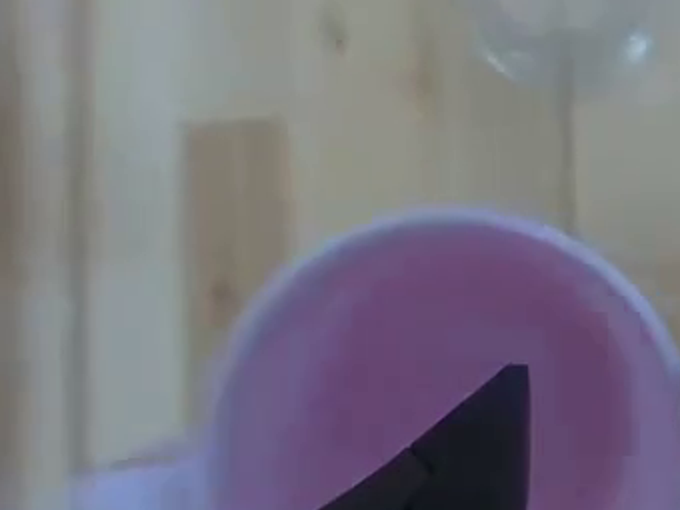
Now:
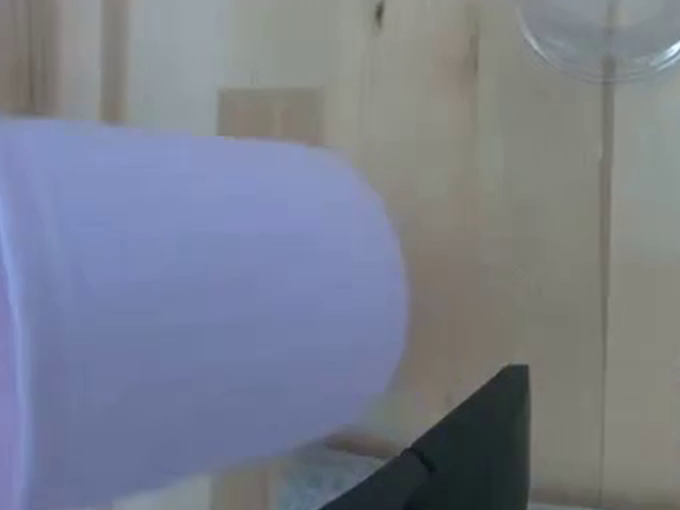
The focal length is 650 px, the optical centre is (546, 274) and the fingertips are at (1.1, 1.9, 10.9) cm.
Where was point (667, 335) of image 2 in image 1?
[643, 336]
